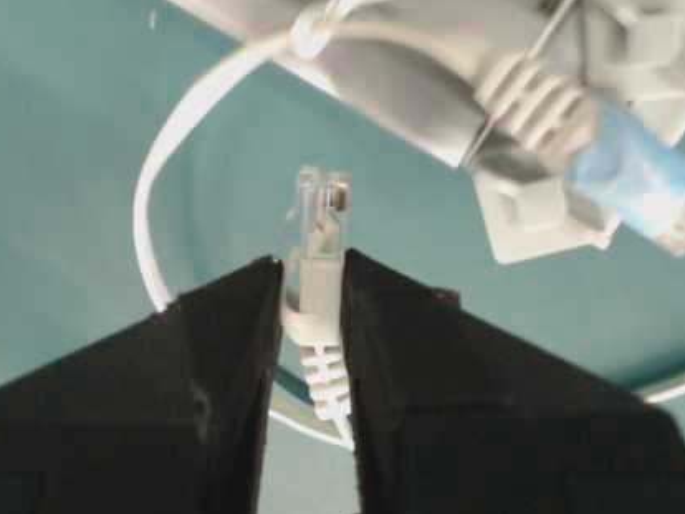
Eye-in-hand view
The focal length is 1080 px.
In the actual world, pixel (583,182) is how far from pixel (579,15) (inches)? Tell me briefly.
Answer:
Close to 1.5 inches.
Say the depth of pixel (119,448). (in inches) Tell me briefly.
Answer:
About 3.1 inches from the camera.
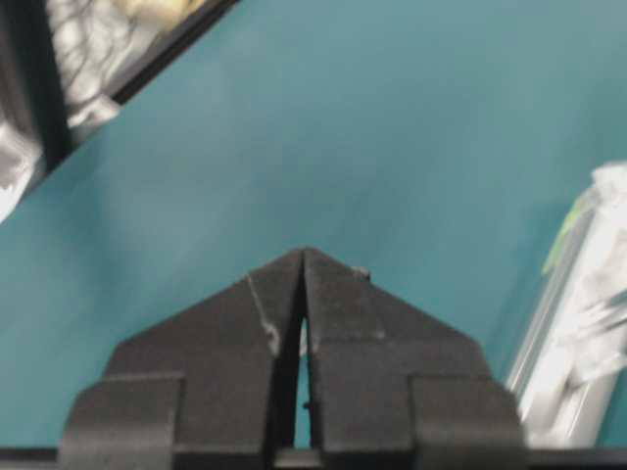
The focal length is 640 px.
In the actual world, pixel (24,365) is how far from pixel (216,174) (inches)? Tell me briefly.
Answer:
Close to 4.3 inches.
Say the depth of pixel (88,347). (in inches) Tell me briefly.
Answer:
About 9.6 inches from the camera.
